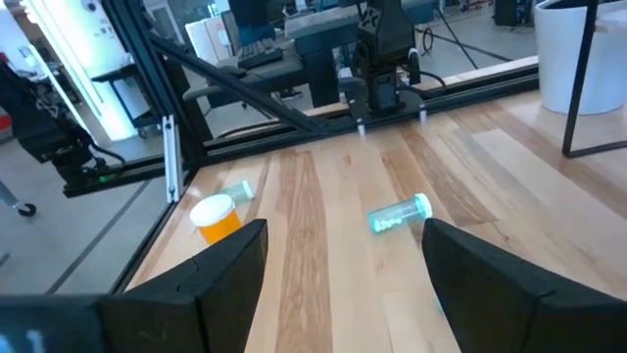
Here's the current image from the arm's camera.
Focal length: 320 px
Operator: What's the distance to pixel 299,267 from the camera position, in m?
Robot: Roughly 0.319 meters from the viewpoint.
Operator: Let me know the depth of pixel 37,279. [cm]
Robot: The camera is 184.6 centimeters from pixel 37,279.
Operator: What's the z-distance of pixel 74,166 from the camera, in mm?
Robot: Close to 591 millimeters.
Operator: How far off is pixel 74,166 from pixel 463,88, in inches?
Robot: Roughly 29.1 inches.
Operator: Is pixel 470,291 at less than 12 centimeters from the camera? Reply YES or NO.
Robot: YES
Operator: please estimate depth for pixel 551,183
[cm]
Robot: Somewhere near 33.3 centimeters.
